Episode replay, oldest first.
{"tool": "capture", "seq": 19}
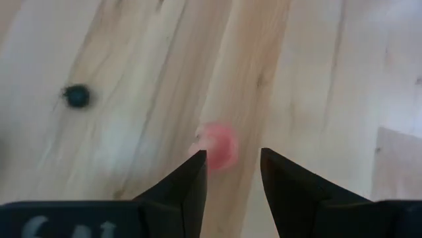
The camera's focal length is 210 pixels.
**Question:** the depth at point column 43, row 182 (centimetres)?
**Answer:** About 12.3 centimetres.

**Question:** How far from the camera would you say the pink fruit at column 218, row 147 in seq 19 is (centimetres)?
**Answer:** About 14.2 centimetres.

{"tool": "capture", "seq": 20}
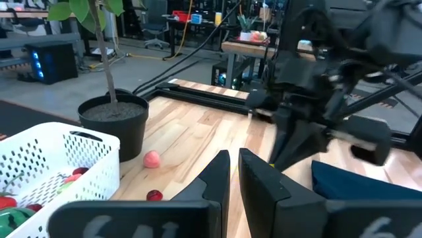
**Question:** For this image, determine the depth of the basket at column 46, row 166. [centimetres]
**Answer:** About 35.1 centimetres.

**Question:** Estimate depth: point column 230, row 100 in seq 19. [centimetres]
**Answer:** About 14.9 centimetres.

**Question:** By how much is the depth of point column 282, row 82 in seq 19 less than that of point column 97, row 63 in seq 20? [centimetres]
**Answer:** 355.9 centimetres.

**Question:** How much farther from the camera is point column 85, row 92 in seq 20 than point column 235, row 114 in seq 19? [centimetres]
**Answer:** 260.4 centimetres.

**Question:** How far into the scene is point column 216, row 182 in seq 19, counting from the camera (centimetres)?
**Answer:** About 13.8 centimetres.

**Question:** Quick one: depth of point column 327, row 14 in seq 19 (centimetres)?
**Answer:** About 17.5 centimetres.

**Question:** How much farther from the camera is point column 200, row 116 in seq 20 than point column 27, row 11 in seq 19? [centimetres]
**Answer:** 47.1 centimetres.

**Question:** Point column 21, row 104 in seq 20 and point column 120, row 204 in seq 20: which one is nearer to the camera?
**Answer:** Point column 120, row 204 in seq 20.

